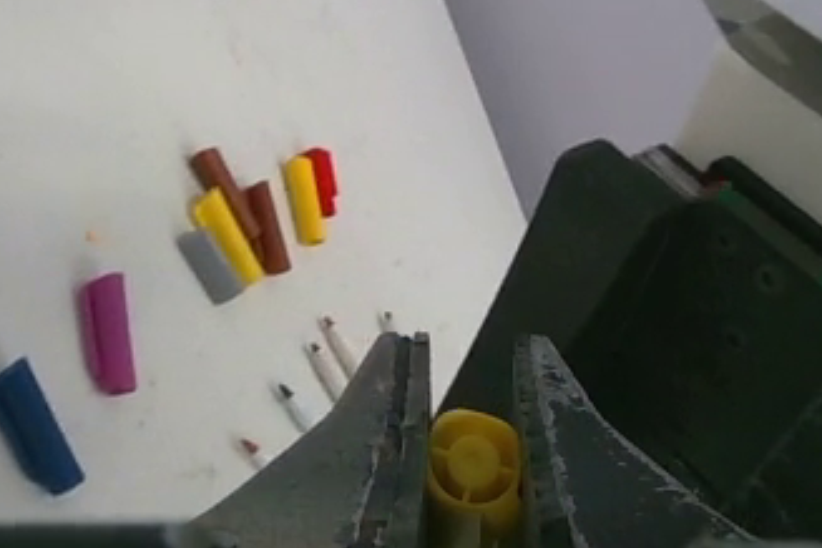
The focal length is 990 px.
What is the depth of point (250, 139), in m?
0.455
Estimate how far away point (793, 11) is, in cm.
12.6
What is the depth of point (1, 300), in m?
0.305
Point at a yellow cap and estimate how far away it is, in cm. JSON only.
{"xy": [473, 451], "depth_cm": 11.3}
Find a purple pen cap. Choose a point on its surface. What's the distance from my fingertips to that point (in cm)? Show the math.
Where the fingertips would meet: pixel (479, 361), depth: about 14.9 cm
Purple pen cap: pixel (106, 325), depth: about 32.9 cm
Ahead = object depth - fingertip depth = 32.9 - 14.9 = 18.0 cm
Right of the fingertips: about -12.4 cm
Down from the fingertips: about 1.0 cm
Straight-line distance = sqrt(ahead^2 + right^2 + down^2) = sqrt(18.0^2 + (-12.4)^2 + 1.0^2) = 21.9 cm
